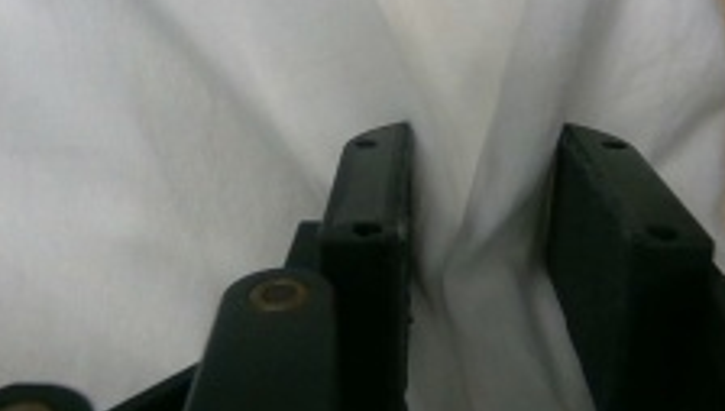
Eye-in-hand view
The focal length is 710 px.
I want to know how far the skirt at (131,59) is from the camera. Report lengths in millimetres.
Its depth is about 125 mm.
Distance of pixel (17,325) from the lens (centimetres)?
About 10.8 cm from the camera.
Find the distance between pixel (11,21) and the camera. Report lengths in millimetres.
Close to 132 mm.
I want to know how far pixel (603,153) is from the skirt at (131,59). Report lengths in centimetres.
Just about 8.3 cm.
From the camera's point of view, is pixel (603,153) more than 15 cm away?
no
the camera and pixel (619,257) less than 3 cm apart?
no
